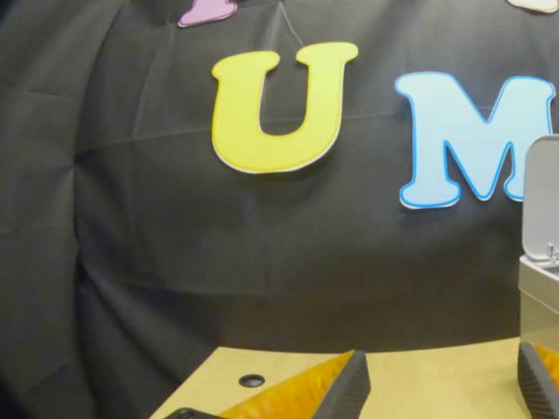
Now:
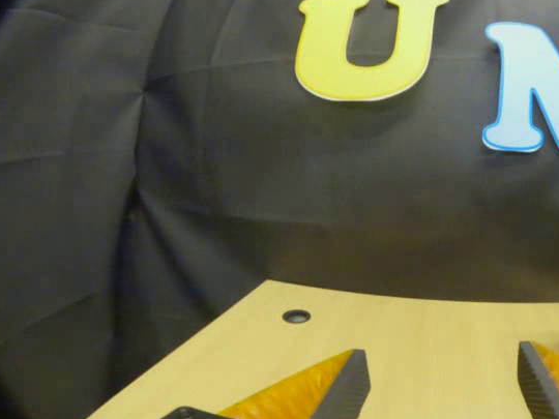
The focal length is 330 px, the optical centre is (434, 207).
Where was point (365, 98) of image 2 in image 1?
[282, 169]
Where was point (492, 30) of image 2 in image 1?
[402, 83]
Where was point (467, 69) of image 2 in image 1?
[380, 127]
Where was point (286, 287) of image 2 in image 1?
[237, 352]
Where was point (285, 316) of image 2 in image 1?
[241, 380]
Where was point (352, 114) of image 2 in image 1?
[272, 184]
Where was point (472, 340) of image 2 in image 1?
[421, 386]
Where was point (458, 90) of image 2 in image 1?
[372, 150]
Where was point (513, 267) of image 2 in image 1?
[451, 316]
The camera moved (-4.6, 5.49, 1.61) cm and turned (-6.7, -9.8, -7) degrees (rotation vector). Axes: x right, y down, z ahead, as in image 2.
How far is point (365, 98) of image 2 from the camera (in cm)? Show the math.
In image 1: (282, 169)
Lens distortion: too large to triangulate
Depth by eye ≈ 66.9 cm
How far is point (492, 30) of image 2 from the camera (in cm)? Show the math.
In image 1: (402, 83)
Lens distortion: too large to triangulate
Depth by eye ≈ 64.1 cm
